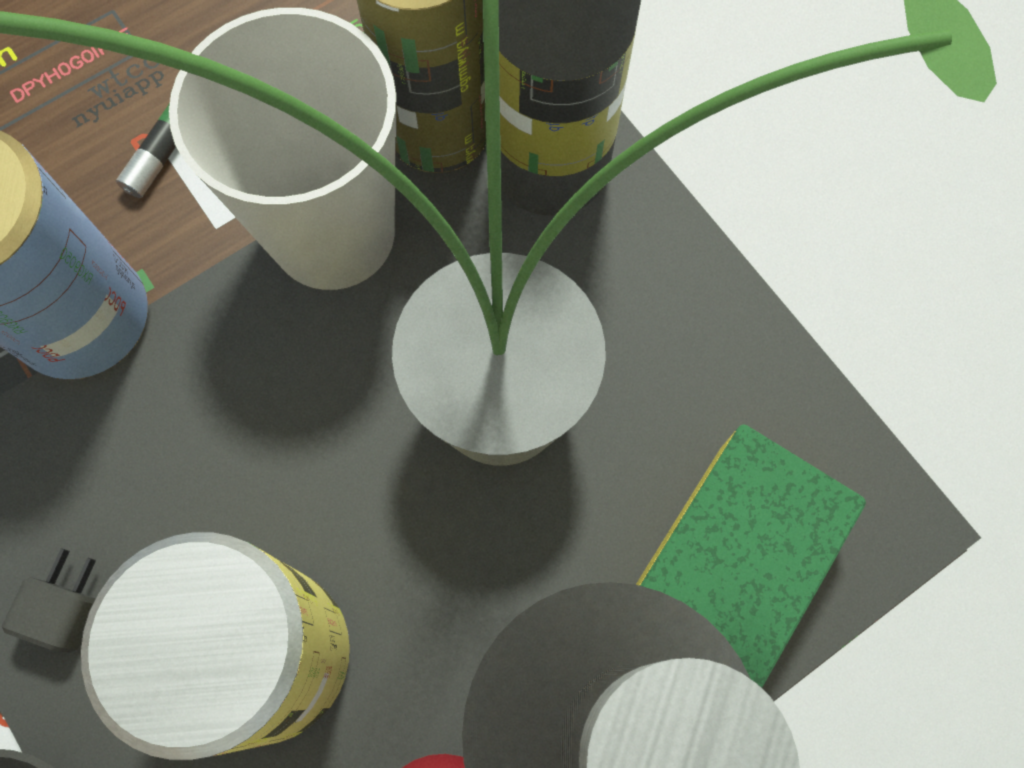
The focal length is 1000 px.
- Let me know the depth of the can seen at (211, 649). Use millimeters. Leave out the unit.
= 330
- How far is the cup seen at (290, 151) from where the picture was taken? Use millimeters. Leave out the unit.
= 472
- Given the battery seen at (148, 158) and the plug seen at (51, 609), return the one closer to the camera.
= plug
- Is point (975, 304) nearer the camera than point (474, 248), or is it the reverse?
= point (474, 248)
